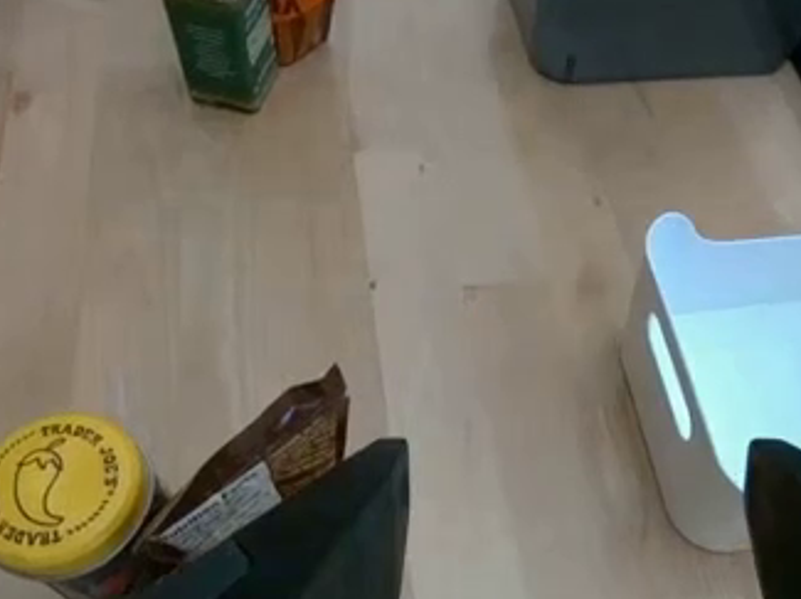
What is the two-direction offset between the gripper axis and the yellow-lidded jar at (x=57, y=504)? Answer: 13.9 cm to the left, 7.2 cm down
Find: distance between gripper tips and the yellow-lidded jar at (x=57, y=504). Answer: about 18.6 cm
